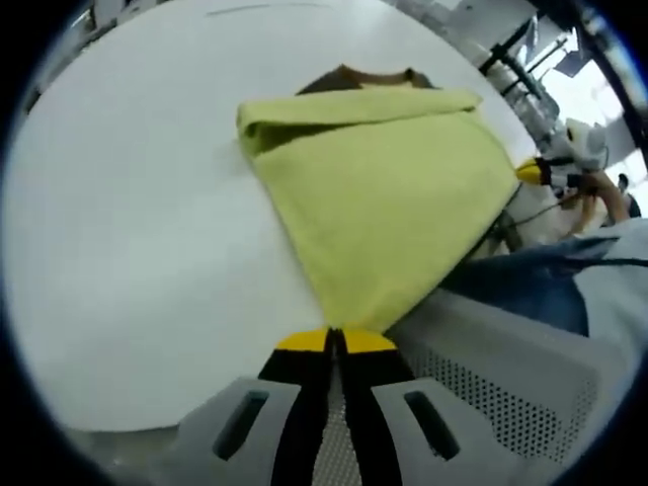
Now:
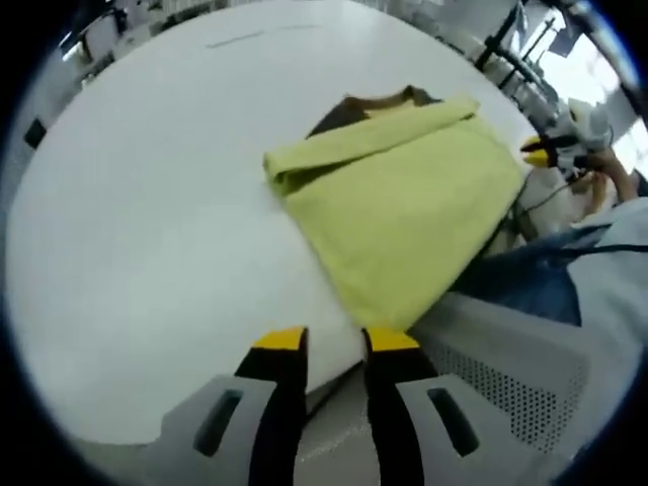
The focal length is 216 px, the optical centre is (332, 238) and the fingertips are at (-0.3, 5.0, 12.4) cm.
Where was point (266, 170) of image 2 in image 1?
[239, 124]
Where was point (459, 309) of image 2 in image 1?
[449, 309]
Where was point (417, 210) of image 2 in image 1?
[408, 190]
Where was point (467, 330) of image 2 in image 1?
[458, 333]
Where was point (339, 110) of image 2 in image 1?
[331, 77]
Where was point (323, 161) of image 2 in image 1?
[305, 120]
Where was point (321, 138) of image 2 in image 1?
[307, 97]
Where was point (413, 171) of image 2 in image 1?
[406, 148]
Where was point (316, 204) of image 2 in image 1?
[291, 166]
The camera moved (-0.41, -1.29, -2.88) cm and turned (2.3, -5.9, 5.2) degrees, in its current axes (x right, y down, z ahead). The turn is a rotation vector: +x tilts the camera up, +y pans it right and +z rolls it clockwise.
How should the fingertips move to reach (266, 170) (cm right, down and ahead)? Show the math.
In image 1: (239, 124)
Lens distortion: too large to triangulate
Depth ~ 17.5 cm
Right of the camera ~ -5.8 cm
Down from the camera ~ -5.9 cm
Offset = (right, down, depth) - fingertips = (-5.8, -5.9, 17.5) - (-0.3, 5.0, 12.4) = (-5.5, -10.9, 5.1) cm
If I closed now, would that point be between the fingertips? no
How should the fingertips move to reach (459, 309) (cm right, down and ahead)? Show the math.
In image 1: (449, 309)
Lens distortion: too large to triangulate
Depth ~ 15.8 cm
Right of the camera ~ 11.1 cm
Down from the camera ~ 6.2 cm
Offset = (right, down, depth) - fingertips = (11.1, 6.2, 15.8) - (-0.3, 5.0, 12.4) = (11.4, 1.2, 3.4) cm
If I closed now, would that point be between the fingertips? no
